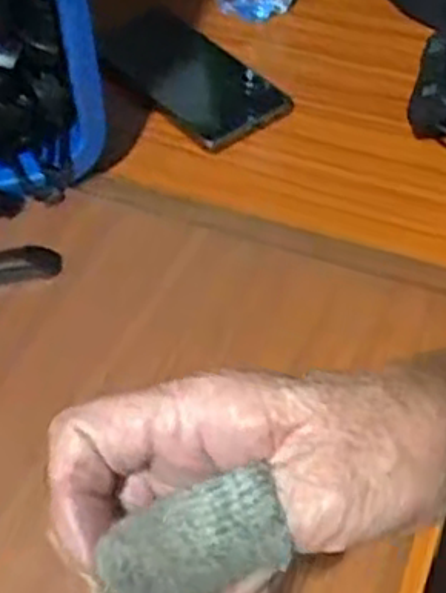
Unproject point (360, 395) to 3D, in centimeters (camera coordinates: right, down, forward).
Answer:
(3.8, 2.7, 26.0)

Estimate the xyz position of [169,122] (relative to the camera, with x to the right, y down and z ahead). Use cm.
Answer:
(-3.7, -12.0, 63.6)

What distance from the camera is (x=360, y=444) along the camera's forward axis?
251mm

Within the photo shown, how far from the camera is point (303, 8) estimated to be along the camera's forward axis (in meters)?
0.734

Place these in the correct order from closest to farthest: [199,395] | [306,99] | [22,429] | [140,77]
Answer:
[199,395]
[22,429]
[306,99]
[140,77]

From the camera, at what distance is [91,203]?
583 mm

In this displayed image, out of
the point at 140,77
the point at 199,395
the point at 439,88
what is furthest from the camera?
the point at 140,77

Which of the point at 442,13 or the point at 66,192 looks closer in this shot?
the point at 66,192

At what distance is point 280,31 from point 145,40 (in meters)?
0.121

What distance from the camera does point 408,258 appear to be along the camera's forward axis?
0.543m

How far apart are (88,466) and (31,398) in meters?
0.252

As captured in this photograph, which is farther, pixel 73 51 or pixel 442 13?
pixel 442 13

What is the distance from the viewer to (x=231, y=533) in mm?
239

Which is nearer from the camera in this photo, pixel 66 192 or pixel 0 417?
pixel 0 417

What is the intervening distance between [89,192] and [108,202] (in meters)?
0.018

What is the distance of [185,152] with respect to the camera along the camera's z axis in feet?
2.028

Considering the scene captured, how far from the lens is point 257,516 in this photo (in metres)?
0.239

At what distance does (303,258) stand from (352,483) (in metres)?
0.315

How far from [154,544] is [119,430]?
0.104ft

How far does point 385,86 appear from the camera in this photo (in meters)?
0.663

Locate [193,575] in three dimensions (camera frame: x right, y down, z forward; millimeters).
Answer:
(-7, 66, 239)

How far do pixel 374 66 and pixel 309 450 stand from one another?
488 mm

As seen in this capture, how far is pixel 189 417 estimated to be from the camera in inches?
9.95
